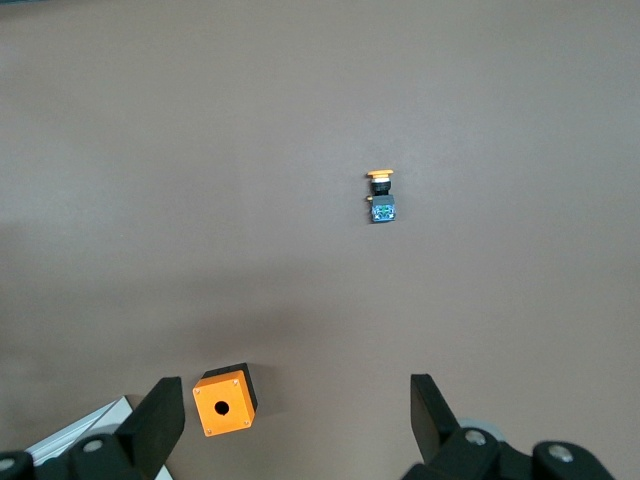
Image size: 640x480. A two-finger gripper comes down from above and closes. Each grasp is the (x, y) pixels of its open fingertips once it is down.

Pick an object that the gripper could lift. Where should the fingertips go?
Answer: [[363, 197], [397, 195]]

